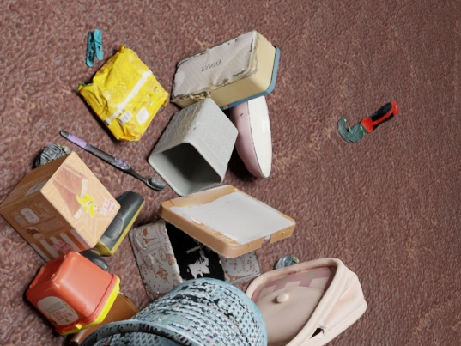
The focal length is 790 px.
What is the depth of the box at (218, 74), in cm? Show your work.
Opposite edges: (170, 100), (279, 53)
True size across the line of sight ~ 18.0 cm
Size in the image = sqrt((279 - 170)**2 + (100 - 53)**2) = 119 px
Depth = focal length * true size / size in the image = 790 * 18.0 / 119 = 119.5 cm
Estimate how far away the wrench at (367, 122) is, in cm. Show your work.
Opposite edges: (337, 132), (399, 111)
True size across the line of sight ~ 13.9 cm
Size in the image = sqrt((399 - 337)**2 + (132 - 111)**2) = 65 px
Depth = focal length * true size / size in the image = 790 * 13.9 / 65 = 168.9 cm
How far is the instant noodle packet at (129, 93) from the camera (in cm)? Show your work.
Opposite edges: (98, 69), (150, 124)
True size across the line of sight ~ 10.8 cm
Size in the image = sqrt((150 - 98)**2 + (124 - 69)**2) = 76 px
Depth = focal length * true size / size in the image = 790 * 10.8 / 76 = 112.3 cm
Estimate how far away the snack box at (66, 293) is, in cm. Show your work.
Opposite edges: (37, 272), (105, 317)
True size across the line of sight ~ 9.8 cm
Size in the image = sqrt((105 - 37)**2 + (317 - 272)**2) = 82 px
Depth = focal length * true size / size in the image = 790 * 9.8 / 82 = 94.4 cm
